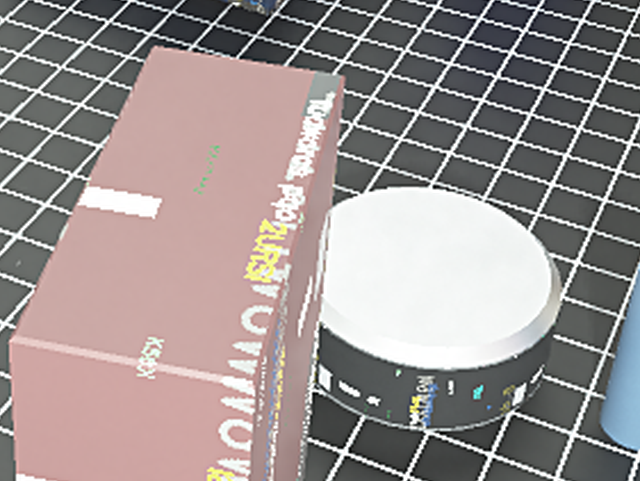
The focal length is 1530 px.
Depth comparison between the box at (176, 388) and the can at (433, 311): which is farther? the can
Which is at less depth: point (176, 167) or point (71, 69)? point (176, 167)
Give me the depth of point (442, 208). 51.1 cm
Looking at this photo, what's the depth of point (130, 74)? 62.0 cm
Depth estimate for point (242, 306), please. 25.5 cm
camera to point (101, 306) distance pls 25.2 cm
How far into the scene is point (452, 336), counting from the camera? 46.5 cm
